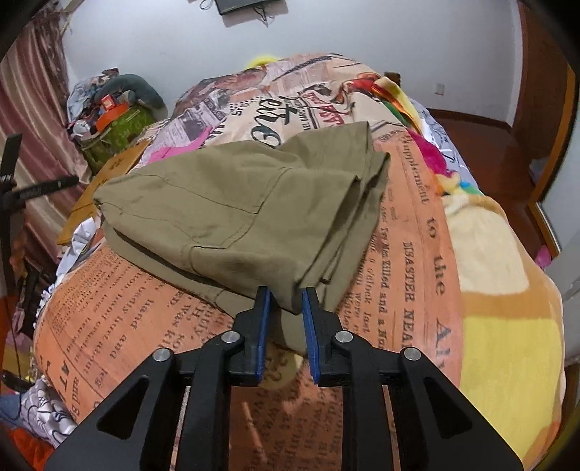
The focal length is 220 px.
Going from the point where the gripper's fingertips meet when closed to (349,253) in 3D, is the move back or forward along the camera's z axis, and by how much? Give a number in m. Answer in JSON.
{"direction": "forward", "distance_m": 0.030}

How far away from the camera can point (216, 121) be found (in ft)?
2.029

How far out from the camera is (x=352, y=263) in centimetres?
15.5

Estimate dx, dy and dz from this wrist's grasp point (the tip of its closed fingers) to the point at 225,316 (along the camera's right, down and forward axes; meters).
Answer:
(-0.037, 0.011, 0.001)

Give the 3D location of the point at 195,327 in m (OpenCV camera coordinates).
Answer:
(-0.054, 0.054, 0.123)

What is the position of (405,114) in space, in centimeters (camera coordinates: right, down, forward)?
(24.4, -25.2, 34.8)

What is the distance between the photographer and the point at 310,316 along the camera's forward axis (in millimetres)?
91

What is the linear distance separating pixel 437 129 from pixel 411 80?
1.362 m

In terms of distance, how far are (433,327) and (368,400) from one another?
0.131m

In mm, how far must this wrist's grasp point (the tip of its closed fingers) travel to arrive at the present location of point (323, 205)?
76

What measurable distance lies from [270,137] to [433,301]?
343 mm

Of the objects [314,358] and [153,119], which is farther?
[153,119]

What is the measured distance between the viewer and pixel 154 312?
129mm

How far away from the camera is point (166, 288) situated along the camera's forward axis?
0.144m

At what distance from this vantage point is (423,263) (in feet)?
0.568

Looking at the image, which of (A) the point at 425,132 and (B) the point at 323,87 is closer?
(A) the point at 425,132

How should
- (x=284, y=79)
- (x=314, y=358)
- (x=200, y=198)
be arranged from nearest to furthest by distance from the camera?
1. (x=314, y=358)
2. (x=200, y=198)
3. (x=284, y=79)

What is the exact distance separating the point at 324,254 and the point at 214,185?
0.347 feet

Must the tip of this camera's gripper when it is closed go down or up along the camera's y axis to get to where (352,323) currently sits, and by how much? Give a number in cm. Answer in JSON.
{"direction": "down", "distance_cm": 2.5}

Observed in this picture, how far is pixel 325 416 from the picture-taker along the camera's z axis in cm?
9.7

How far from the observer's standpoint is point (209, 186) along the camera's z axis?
17.6 cm

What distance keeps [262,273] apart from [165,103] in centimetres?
193.5

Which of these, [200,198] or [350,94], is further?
[350,94]

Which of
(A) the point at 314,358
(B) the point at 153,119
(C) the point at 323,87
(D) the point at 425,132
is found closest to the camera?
(A) the point at 314,358

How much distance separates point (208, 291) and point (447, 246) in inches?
8.02

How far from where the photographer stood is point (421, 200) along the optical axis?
210 mm

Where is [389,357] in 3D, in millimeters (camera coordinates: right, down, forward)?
(38, 42, 66)
